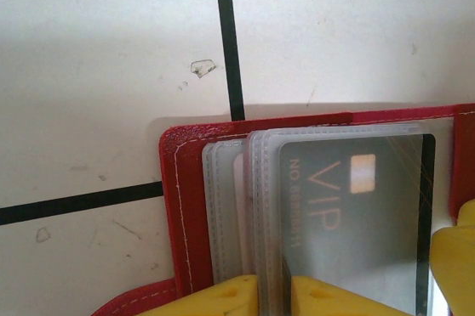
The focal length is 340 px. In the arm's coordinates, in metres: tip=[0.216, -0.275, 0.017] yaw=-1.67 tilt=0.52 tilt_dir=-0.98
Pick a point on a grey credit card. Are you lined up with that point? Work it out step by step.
Grey credit card: pixel (357, 194)
Spot straight below the gripper: (274, 291)
Gap right in the picture: about 0.026 m
Gap up in the picture: about 0.026 m
Picture right, in the arm's axes = (cos(yaw), sin(yaw)) = (cos(-1.67), sin(-1.67)) = (-0.099, -0.995)
Picture up, in the arm's axes = (-sin(yaw), cos(yaw)) = (0.995, -0.099)
Move = gap right * picture right + gap up * picture up = 0.026 * (-0.099, -0.995) + 0.026 * (0.995, -0.099) = (0.023, -0.028) m
New position = tip + move = (0.216, -0.275) + (0.023, -0.028) = (0.239, -0.303) m
Length of the move = sqrt(0.023^2 + (-0.028)^2) = 0.036 m
Lined up (within 0.02 m)? 0.036 >= 0.02, so no
